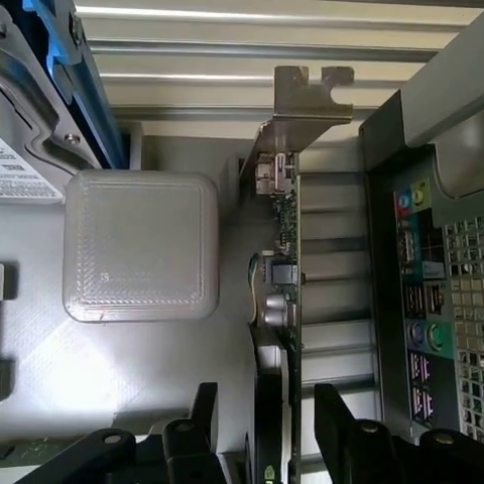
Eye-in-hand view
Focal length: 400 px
Check whether the square grey block measures more than 60 millimeters from side to side.
[A] No
[B] Yes
Answer: A
Distance from camera: which is greater, the grey tray or the gpu?
[A] the gpu
[B] the grey tray
Answer: B
Depth to the square grey block, please.
[A] 395 millimeters
[B] 126 millimeters
[C] 223 millimeters
[D] 71 millimeters
Answer: D
